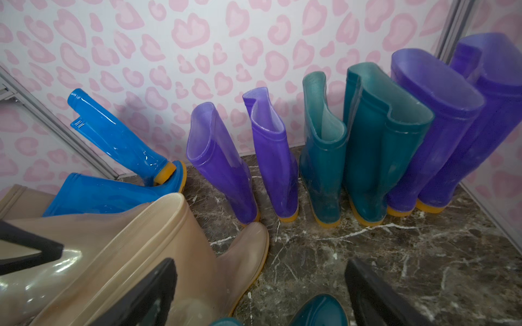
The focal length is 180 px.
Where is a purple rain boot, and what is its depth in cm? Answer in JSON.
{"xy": [276, 160], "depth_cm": 29.4}
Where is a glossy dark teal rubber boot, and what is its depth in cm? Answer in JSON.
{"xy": [321, 160], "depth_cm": 24.2}
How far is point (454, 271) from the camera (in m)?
0.32
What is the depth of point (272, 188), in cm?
38.4
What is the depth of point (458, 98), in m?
0.20
